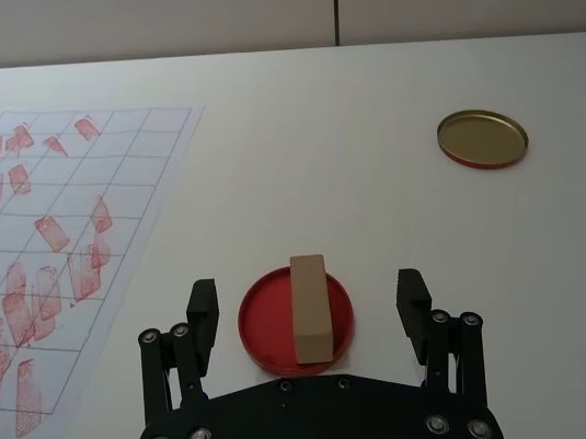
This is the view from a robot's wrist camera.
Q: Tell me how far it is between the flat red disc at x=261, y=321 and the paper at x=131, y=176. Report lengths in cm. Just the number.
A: 17.2
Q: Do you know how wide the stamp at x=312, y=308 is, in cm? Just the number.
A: 1.9
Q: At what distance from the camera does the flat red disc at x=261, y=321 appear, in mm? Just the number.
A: 243
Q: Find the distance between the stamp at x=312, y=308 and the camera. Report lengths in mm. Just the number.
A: 210
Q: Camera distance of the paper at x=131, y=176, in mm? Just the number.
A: 345
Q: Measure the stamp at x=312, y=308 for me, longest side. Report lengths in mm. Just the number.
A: 54
